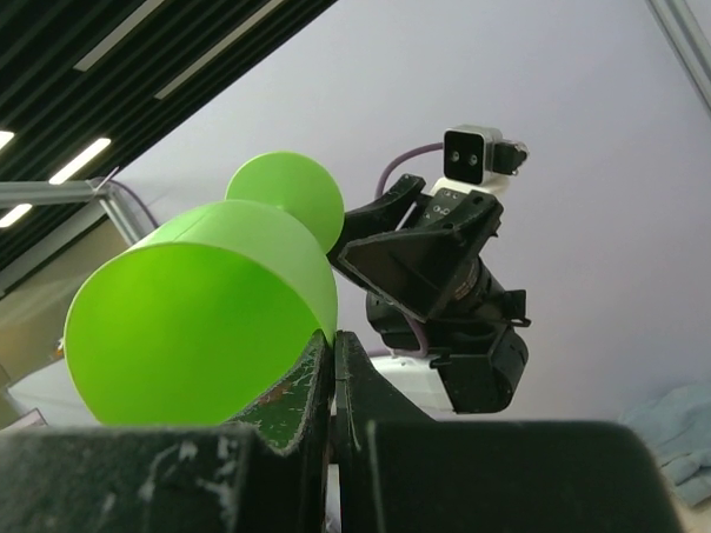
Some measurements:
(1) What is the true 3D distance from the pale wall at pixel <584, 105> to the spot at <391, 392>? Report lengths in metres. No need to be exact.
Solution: 0.83 metres
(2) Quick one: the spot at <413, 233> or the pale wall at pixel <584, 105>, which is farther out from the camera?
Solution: the pale wall at pixel <584, 105>
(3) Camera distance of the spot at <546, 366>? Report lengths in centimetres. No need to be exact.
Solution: 88 centimetres
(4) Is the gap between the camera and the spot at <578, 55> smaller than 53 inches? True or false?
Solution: true
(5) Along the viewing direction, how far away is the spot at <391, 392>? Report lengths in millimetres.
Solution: 92 millimetres
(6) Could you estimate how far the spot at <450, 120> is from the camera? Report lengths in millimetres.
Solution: 817 millimetres
